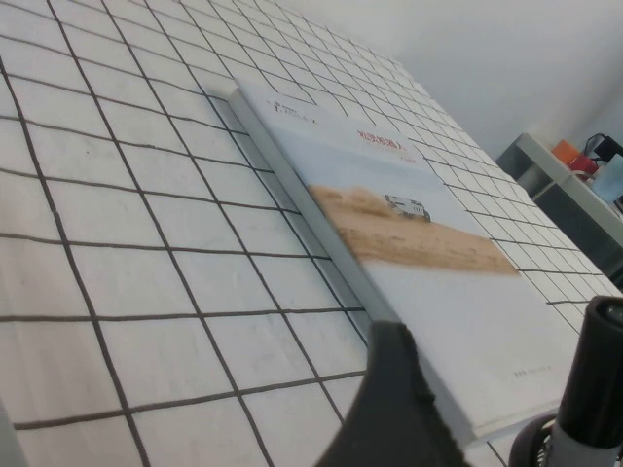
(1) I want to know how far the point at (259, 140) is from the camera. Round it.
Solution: Approximately 41 cm.
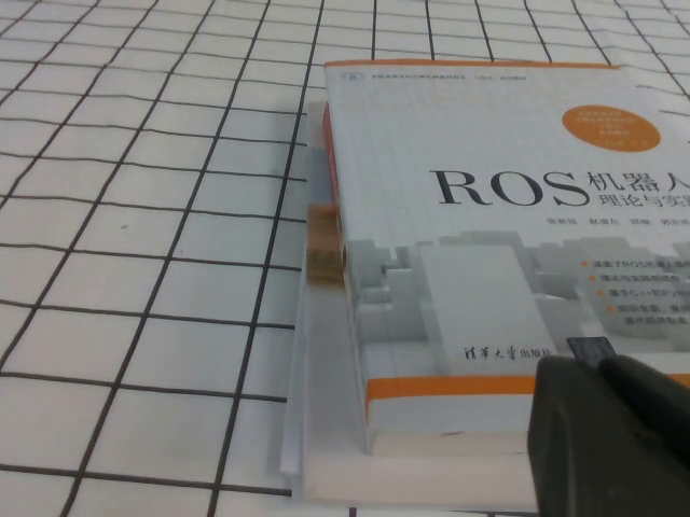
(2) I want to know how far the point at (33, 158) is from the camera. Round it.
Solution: Approximately 39 cm.
